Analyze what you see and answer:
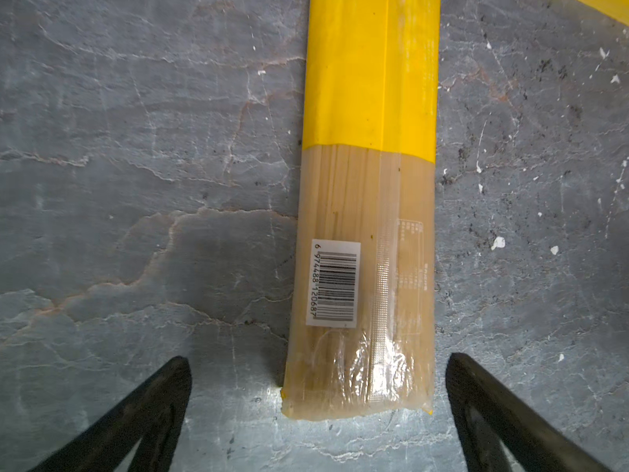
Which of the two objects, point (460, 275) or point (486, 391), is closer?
point (486, 391)

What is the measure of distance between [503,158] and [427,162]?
89 millimetres

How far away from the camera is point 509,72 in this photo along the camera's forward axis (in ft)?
0.645

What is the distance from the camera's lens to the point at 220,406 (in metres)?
0.139

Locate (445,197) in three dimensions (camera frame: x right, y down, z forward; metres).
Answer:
(0.089, -0.025, 0.176)

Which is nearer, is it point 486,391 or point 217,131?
point 486,391

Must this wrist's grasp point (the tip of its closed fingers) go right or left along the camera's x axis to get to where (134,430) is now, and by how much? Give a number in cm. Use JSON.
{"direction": "left", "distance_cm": 4.8}

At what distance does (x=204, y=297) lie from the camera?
0.141m

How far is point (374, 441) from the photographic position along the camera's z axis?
0.156 metres

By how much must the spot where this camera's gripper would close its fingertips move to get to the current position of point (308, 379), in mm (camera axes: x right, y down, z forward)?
(-4, 15, 30)

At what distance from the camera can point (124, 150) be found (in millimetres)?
136

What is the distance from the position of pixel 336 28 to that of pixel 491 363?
0.712 ft

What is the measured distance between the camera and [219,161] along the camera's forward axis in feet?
0.479

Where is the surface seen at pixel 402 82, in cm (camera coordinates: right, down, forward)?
(4.9, -8.0, 14.2)

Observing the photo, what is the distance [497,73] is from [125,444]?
10.96 inches

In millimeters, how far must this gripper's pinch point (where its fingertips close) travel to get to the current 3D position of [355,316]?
39

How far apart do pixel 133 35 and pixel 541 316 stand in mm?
306

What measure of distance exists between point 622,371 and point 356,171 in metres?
0.258

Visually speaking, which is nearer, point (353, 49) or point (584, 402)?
point (353, 49)

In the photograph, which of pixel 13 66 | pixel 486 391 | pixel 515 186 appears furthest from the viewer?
pixel 515 186

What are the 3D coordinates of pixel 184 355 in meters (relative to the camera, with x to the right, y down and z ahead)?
(-0.065, 0.056, 0.137)

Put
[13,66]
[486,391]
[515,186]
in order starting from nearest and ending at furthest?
[486,391] → [13,66] → [515,186]

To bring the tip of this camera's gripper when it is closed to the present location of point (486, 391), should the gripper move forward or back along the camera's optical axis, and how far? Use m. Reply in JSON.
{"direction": "back", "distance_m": 0.021}

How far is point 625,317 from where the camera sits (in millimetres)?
206

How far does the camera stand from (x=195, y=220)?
0.465ft

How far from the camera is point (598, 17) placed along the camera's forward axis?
0.225m

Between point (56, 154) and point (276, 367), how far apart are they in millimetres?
148
